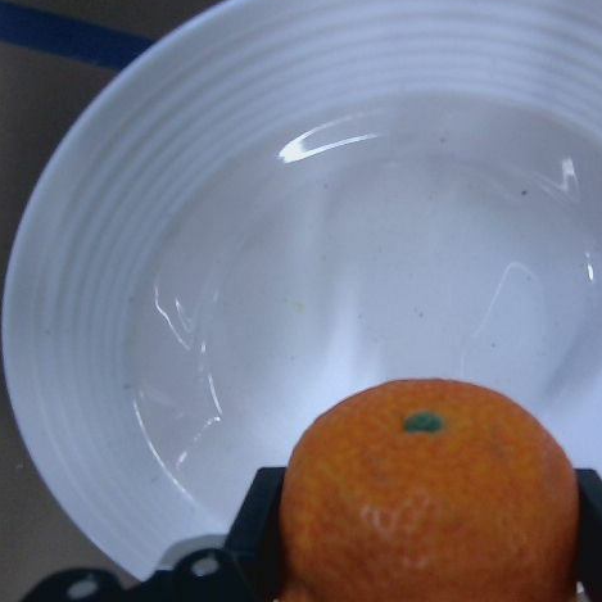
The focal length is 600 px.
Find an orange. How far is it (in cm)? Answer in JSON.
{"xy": [428, 492], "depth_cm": 11.3}
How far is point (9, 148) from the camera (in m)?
0.17
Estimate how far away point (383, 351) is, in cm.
20.0
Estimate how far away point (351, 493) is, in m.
0.12
